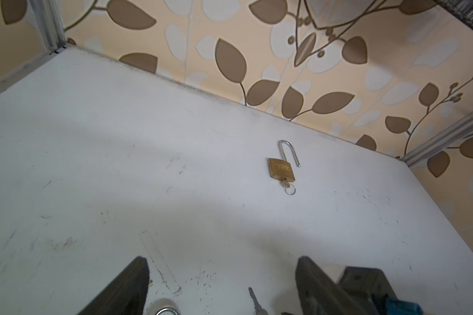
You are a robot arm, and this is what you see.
<question>Moving the small key at (261, 314) so it sits at the brass padlock at (281, 171): farther from the camera, or closer to the camera?</question>
<answer>farther</answer>
<question>What vertical direction in the picture is the brass padlock at (281, 171) from the small key at (261, 314), up or down?</question>
<answer>up</answer>
<question>Which side of the small key at (261, 314) are the gripper jaws on in the image, right or left?</question>
<answer>left</answer>
<question>is the brass padlock at (281, 171) left of the gripper? True or false?</question>
<answer>false</answer>
